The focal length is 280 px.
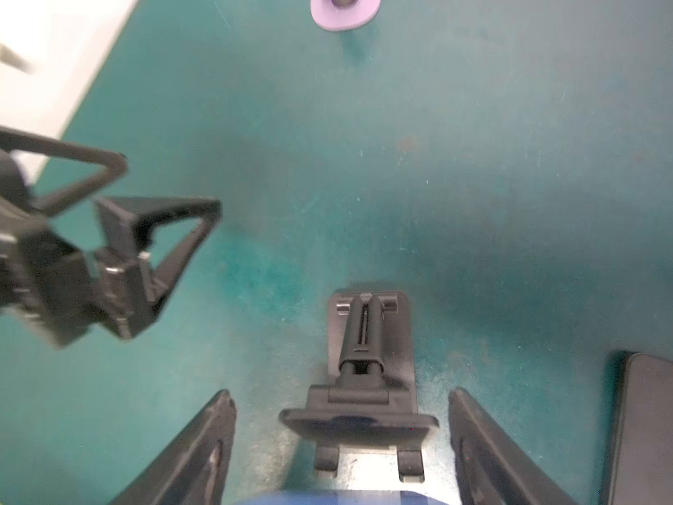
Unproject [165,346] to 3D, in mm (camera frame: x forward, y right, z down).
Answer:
(278, -166, 85)

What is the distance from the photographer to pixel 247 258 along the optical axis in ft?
0.931

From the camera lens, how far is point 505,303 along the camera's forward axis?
0.769 feet

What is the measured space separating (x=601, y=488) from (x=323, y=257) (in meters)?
0.257

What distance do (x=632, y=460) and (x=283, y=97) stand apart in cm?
42.0

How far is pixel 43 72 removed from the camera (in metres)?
0.357

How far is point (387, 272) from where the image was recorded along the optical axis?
25.7 centimetres

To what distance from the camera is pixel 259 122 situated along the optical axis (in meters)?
0.319

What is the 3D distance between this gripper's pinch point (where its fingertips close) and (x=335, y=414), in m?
0.039

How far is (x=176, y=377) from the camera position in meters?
0.269

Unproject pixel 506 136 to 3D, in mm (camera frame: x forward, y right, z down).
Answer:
(265, 161, -103)

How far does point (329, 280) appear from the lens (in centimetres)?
26.4

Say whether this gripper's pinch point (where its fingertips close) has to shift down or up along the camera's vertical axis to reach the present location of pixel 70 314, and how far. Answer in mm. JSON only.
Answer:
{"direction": "up", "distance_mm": 20}

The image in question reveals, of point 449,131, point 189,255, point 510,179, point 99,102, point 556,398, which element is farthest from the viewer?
point 99,102

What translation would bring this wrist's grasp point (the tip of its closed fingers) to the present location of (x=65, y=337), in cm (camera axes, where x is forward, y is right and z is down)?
(4.5, -13.2, -0.9)

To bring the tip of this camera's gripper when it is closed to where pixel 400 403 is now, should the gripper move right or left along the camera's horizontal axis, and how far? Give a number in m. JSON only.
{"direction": "right", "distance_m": 0.030}

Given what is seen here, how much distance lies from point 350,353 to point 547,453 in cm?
17.1

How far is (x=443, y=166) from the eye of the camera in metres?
0.269

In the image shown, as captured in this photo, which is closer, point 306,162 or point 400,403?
point 400,403

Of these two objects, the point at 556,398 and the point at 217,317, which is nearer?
the point at 556,398

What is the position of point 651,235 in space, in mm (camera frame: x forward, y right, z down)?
(227, 256, -13)

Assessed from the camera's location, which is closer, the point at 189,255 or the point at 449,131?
the point at 189,255

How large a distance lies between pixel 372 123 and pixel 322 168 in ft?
0.223

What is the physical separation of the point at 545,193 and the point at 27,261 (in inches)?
13.53

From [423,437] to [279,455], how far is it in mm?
162

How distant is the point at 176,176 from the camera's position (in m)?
0.322

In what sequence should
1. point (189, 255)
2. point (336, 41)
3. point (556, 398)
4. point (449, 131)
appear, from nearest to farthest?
1. point (189, 255)
2. point (556, 398)
3. point (449, 131)
4. point (336, 41)
